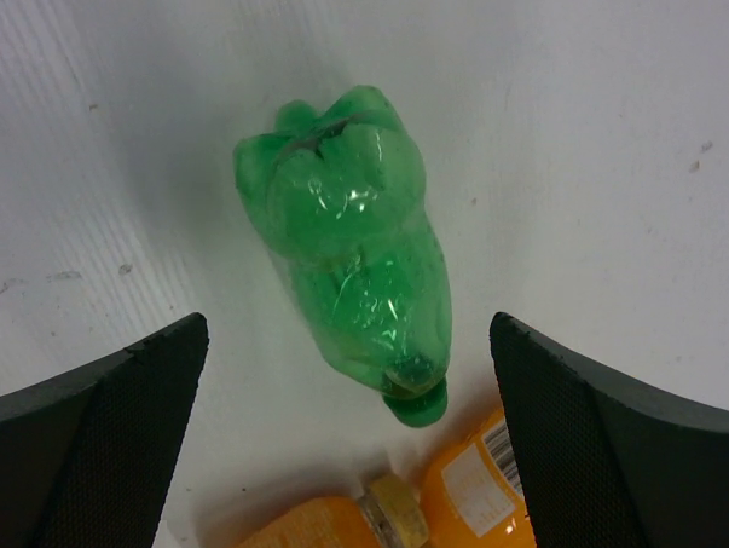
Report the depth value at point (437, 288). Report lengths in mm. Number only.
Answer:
181
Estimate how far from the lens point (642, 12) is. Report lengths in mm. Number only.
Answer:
206
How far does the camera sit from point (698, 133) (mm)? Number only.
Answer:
240
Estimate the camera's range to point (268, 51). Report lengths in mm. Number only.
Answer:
172
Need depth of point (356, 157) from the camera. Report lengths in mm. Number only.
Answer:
145
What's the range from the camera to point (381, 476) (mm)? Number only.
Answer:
268
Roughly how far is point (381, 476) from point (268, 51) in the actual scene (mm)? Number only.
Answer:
223
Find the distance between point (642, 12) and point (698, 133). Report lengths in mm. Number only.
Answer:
74
